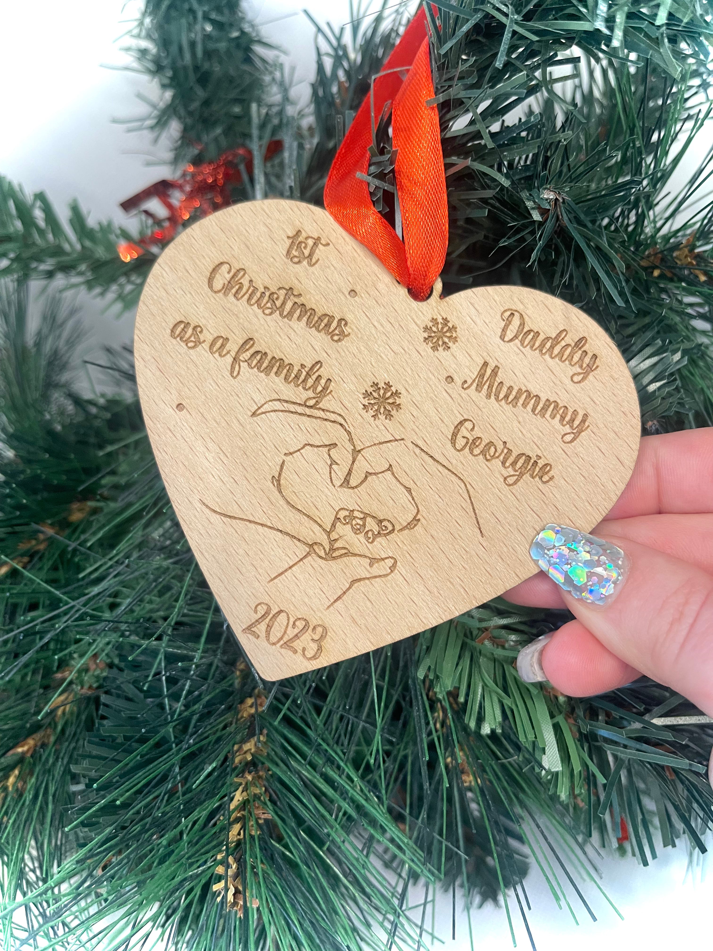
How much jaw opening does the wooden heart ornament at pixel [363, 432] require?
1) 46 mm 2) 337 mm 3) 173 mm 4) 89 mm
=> 4) 89 mm
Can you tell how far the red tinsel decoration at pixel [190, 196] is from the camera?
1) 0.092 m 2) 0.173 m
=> 2) 0.173 m
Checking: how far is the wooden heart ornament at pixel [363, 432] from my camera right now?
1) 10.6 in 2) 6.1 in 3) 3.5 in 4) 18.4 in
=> 2) 6.1 in
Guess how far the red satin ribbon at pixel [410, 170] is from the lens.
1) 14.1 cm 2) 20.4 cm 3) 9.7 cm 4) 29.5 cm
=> 1) 14.1 cm
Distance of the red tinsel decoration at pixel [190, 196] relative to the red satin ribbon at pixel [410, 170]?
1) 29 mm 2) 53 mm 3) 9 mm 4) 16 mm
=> 2) 53 mm
